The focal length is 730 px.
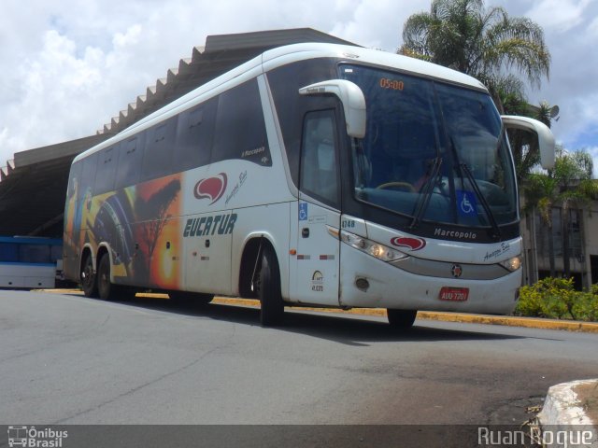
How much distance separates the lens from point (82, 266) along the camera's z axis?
17953 millimetres

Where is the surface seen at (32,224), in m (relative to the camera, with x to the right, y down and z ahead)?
(-16.86, 0.03, 46.22)

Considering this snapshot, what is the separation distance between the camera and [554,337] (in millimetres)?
10320

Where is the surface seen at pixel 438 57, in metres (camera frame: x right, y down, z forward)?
(4.39, -5.24, 22.98)

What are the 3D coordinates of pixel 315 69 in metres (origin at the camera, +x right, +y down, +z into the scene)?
(0.21, -1.96, 9.28)

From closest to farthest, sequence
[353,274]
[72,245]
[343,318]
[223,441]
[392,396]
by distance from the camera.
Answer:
[223,441], [392,396], [353,274], [343,318], [72,245]

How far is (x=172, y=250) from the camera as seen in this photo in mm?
12867

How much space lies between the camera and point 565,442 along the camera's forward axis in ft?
13.5

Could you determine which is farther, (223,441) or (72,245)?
(72,245)

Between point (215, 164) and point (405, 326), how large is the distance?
3.86m

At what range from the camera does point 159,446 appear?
4.69 metres

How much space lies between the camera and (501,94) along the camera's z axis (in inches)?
905

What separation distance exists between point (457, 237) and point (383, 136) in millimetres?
1506

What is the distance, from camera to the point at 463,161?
916 cm

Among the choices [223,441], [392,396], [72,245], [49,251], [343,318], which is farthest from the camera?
[49,251]

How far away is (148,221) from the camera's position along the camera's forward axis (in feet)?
46.0

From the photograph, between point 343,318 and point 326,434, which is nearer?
point 326,434

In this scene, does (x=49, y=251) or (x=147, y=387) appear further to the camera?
(x=49, y=251)

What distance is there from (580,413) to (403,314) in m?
6.40

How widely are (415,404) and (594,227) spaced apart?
3572 cm

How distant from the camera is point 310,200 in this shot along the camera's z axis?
9023 mm

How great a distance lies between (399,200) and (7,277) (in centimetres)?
2876

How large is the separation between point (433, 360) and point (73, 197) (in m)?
14.5
